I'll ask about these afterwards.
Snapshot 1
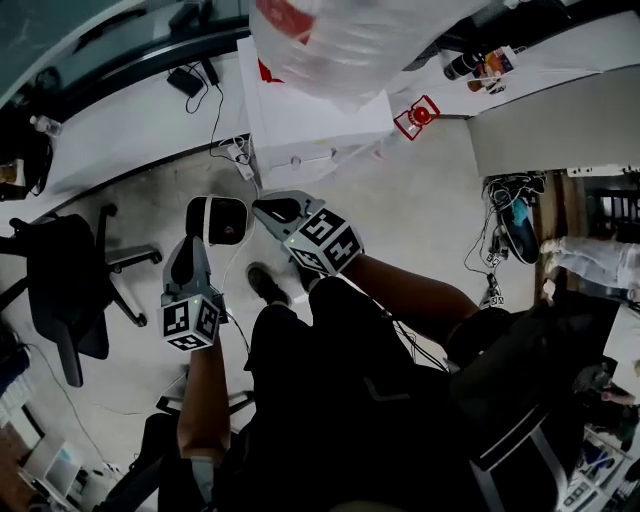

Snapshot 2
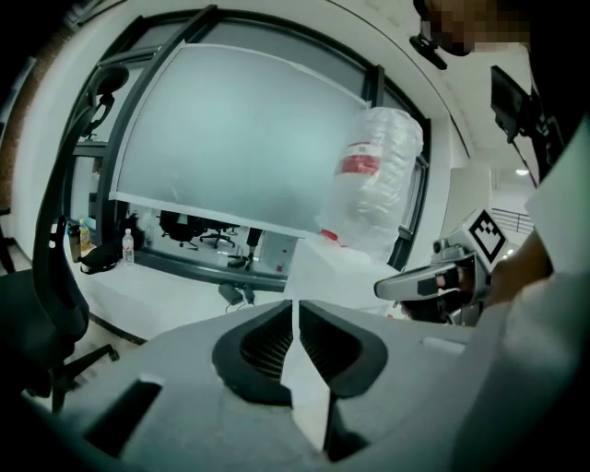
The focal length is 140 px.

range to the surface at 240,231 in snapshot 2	326.1 centimetres
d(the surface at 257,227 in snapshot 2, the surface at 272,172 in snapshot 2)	35.0 centimetres
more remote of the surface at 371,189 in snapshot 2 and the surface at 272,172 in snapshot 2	the surface at 272,172 in snapshot 2
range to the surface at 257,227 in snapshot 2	85.9 centimetres
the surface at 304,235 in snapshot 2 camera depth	96.8 centimetres
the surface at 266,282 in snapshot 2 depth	92.0 centimetres
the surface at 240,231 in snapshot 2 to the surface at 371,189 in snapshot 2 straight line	331.8 centimetres
